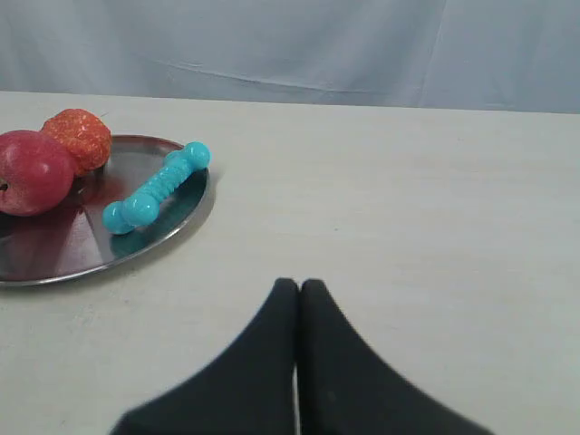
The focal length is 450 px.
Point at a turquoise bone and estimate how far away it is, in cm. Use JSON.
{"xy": [156, 186], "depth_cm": 44.0}
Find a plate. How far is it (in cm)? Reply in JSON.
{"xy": [63, 240], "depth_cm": 41.9}
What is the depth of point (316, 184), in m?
0.494
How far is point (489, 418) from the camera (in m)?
0.273
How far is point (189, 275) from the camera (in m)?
0.382
